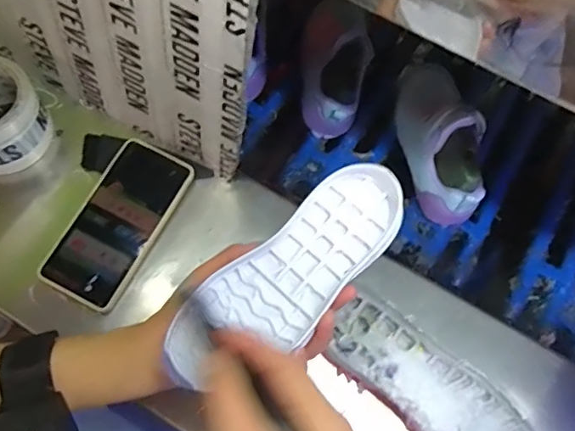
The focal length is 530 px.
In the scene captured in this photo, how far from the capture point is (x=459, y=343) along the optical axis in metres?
0.527

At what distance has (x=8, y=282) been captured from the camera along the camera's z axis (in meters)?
1.010

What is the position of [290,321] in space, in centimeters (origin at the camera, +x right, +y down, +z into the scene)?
(0.2, 7.7, 38.9)

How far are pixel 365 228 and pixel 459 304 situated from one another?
196 mm

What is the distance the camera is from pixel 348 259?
39.7 cm

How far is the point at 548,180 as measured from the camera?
812 millimetres

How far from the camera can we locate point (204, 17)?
38.8 centimetres

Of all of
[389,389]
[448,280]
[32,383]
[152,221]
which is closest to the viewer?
[32,383]

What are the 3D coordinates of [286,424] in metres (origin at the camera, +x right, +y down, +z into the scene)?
(0.000, 0.110, 0.283)

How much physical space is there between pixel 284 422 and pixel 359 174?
19.8cm

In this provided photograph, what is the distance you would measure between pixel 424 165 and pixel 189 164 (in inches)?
9.93

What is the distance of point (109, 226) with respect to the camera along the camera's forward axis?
1.737 ft

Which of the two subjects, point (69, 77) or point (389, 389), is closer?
point (389, 389)

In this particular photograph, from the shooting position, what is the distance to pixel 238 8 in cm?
36.6

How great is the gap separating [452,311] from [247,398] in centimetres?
30.8

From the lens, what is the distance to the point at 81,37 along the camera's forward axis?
1.618 ft

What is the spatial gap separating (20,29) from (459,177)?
47.1 cm

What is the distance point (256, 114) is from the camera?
2.119ft

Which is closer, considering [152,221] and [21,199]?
[152,221]

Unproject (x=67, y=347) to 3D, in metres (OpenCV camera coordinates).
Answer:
(-0.163, 0.098, 0.395)

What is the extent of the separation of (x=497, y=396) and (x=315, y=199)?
25.9 centimetres

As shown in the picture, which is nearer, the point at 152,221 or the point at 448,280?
the point at 152,221

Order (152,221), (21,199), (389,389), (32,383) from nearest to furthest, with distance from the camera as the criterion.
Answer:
(32,383) < (389,389) < (152,221) < (21,199)
